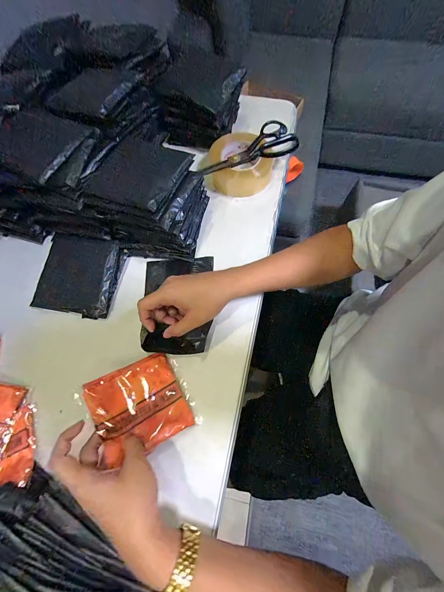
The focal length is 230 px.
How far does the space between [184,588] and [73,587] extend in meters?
0.137

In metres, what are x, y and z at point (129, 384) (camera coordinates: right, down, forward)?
(-0.139, 0.136, 0.371)

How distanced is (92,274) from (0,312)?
2.393ft

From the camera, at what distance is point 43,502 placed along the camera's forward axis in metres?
0.312

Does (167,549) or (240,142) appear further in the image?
(240,142)

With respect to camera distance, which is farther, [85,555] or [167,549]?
[85,555]

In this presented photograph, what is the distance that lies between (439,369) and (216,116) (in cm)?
55.6

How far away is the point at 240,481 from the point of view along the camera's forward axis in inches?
20.61

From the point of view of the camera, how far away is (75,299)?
1.477 feet

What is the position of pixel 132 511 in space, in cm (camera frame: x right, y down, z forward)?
(-9.7, 23.6, 26.4)

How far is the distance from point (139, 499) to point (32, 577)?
13.5cm

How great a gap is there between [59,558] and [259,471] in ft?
1.206

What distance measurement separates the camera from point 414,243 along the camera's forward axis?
266 mm

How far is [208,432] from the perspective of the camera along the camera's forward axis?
1.200 ft

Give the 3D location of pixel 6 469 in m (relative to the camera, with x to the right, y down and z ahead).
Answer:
(-0.304, 0.248, 0.355)

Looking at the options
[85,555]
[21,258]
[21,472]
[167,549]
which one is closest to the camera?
[167,549]

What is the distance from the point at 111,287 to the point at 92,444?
0.244 meters

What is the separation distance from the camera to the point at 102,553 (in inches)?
11.56

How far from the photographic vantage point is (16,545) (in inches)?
11.19

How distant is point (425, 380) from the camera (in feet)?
0.775

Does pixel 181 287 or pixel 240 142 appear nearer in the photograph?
pixel 181 287

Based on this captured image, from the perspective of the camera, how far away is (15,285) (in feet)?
3.044

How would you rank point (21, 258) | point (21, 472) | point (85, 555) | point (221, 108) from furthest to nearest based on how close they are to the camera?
point (21, 258), point (221, 108), point (21, 472), point (85, 555)
